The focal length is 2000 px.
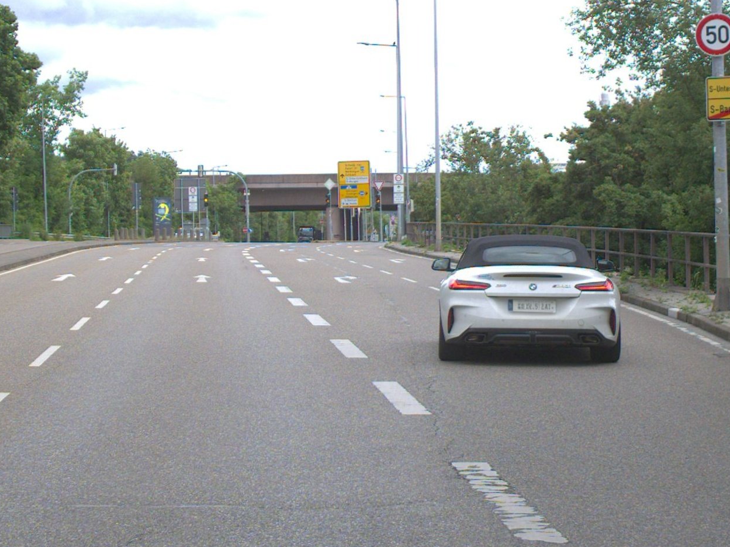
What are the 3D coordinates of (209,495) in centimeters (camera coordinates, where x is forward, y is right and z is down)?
(1085, -84, 119)

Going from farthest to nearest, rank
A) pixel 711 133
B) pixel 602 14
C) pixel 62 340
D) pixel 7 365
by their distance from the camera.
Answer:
pixel 602 14 > pixel 711 133 > pixel 62 340 > pixel 7 365

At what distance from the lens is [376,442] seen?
1350 centimetres

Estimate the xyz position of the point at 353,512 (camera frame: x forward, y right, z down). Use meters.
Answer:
(10.46, -0.06, 1.24)

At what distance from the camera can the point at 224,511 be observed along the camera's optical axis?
1031cm

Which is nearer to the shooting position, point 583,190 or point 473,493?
point 473,493

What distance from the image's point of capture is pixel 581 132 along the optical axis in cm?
5452

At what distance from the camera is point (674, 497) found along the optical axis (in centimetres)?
1099

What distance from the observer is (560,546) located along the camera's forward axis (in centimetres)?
929

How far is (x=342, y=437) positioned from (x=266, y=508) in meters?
3.26

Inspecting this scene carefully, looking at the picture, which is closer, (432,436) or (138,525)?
(138,525)

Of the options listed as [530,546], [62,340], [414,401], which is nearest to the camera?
[530,546]

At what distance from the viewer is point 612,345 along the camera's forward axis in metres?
19.5

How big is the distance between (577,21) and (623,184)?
1344 centimetres

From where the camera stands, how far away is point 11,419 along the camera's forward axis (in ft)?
48.0

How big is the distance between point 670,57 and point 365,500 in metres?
29.5

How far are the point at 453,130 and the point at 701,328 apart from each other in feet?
155

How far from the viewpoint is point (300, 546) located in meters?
9.19

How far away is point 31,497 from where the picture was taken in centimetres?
1074

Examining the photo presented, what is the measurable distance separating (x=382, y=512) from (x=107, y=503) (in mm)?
1435

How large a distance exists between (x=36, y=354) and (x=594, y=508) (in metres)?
11.7

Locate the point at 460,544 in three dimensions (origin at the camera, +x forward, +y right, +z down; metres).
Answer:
(9.37, 0.44, 1.26)

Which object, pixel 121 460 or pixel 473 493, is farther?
pixel 121 460
